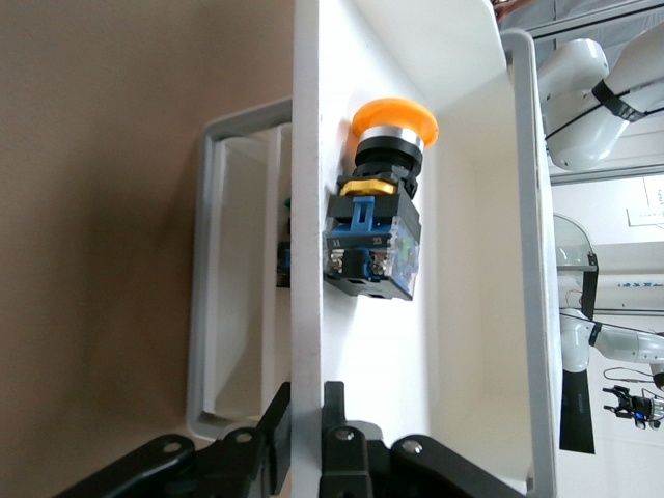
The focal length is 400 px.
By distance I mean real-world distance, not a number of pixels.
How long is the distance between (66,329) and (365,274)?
22.7 cm

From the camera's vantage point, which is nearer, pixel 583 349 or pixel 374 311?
pixel 374 311

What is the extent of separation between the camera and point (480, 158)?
1.068ft

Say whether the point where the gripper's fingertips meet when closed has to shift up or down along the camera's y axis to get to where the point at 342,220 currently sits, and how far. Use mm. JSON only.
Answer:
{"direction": "up", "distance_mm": 77}

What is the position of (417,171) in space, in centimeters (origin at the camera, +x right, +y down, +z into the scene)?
(4.1, -4.1, 20.1)

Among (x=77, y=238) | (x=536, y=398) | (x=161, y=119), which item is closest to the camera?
(x=536, y=398)

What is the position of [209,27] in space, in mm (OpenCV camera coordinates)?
(-126, -226, 399)

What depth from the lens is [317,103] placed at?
0.150m

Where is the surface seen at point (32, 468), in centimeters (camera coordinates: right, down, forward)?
(-19.1, 13.6, 25.3)

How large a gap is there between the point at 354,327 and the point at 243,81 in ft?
1.136

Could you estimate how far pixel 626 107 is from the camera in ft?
2.266

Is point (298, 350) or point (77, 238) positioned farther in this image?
point (77, 238)

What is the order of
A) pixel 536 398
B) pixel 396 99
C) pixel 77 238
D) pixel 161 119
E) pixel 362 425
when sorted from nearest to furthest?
pixel 362 425, pixel 396 99, pixel 536 398, pixel 77 238, pixel 161 119

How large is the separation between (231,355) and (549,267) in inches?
10.77

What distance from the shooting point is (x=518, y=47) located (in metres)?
0.245

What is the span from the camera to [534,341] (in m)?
0.226

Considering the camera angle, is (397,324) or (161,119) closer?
(397,324)

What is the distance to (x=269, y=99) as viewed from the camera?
1.574 feet

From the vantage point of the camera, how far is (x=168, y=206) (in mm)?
351

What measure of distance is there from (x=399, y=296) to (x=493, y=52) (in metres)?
0.164

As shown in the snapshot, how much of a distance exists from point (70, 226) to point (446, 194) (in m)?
0.275

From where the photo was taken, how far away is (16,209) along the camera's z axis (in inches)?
9.85

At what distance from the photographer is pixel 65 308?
0.898 ft

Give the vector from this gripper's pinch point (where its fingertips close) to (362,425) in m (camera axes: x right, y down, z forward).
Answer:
(0.022, 0.013, 0.010)

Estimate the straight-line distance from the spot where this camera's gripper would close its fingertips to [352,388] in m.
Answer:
0.041

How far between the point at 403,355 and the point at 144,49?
0.321 metres

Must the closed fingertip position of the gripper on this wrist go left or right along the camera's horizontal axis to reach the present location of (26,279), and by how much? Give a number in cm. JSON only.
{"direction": "left", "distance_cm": 18.6}
